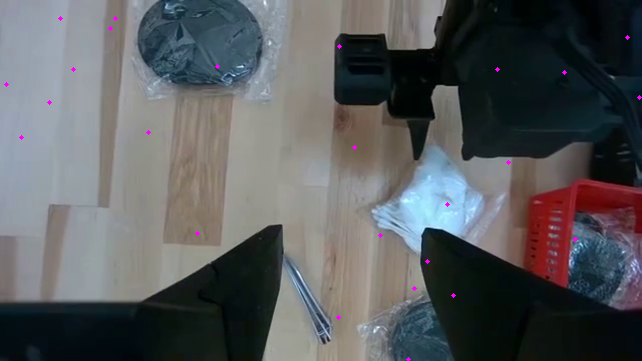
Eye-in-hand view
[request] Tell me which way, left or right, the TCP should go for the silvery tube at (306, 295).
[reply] Should be left.
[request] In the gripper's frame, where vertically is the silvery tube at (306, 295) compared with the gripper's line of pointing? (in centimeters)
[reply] Roughly 13.1 cm down.
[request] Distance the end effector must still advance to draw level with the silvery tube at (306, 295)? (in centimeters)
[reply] Looks like 12.8 cm.
